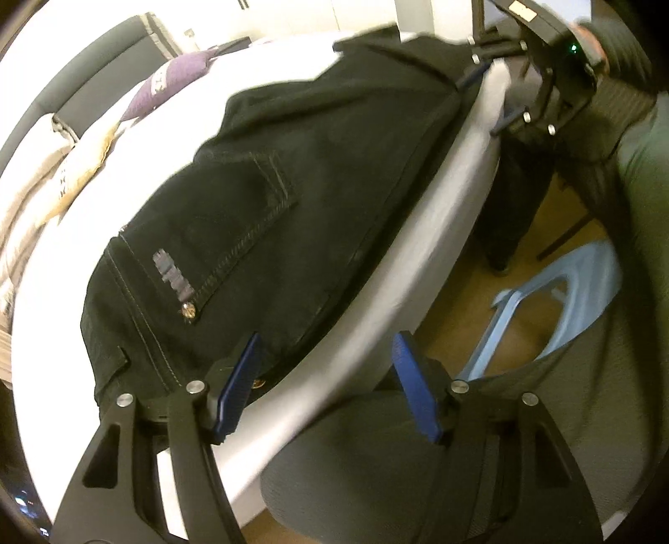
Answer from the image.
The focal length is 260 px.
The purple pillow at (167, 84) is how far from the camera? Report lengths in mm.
660 mm

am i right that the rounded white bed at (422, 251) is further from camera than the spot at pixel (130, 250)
yes

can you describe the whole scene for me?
a dark piece of clothing with visible stitching is laid out on a white surface that looks like a bed, with a grey headboard and some cushions behind it. two black gripper fingers with blue tips reach in from the bottom, and another gripper-like device is at the top right near the far end of the garment. a light blue plastic item, maybe a stool, is down by the brownish floor on the right.

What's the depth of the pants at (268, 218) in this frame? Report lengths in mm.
195 mm

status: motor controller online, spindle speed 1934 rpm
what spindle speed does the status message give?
the spindle speed is 1934 rpm.

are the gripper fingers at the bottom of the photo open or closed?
they're open, with a clear gap between the two tips.

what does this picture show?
a wrist or gripper camera view of a dark garment lying on a white-covered bed, with blue-tipped gripper fingers in the foreground.

